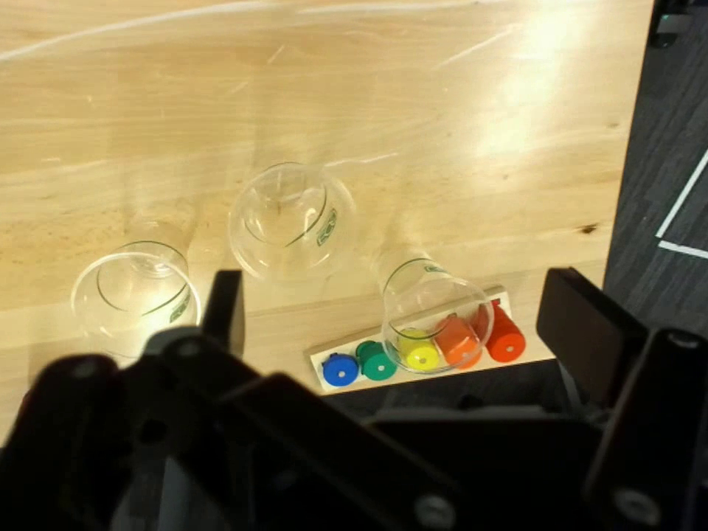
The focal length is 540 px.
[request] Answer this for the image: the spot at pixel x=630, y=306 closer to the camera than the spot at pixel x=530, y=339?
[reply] no
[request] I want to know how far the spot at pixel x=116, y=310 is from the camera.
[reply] approximately 50.7 cm
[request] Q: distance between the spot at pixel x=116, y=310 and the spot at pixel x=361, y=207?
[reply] approximately 25.8 cm
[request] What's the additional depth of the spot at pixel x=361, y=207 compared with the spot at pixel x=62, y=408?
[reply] approximately 41.8 cm
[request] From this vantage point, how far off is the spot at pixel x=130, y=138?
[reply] approximately 43.5 cm
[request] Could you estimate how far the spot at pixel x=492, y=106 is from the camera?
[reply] approximately 48.3 cm
